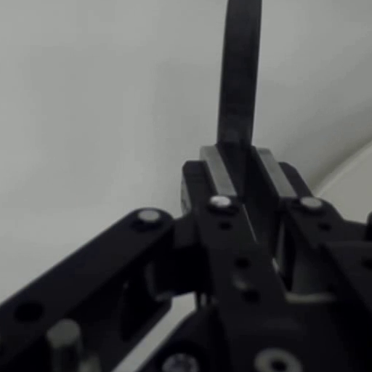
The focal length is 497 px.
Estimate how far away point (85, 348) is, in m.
0.09
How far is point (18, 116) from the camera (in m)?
0.23
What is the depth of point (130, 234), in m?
0.11
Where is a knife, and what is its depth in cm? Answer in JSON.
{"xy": [241, 62], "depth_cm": 16.4}
